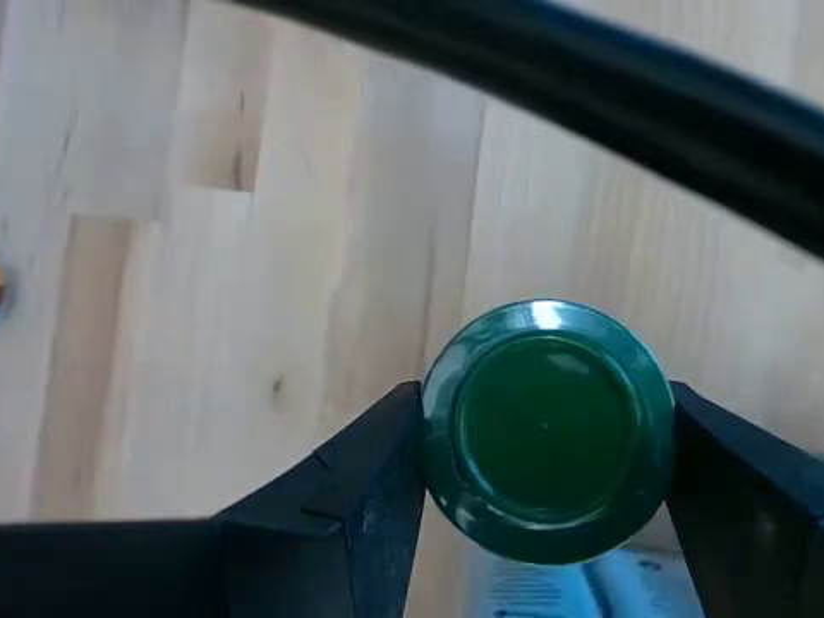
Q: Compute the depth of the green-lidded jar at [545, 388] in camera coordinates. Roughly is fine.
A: 87 mm.
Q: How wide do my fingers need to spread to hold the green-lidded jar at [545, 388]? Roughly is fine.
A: 39 mm.
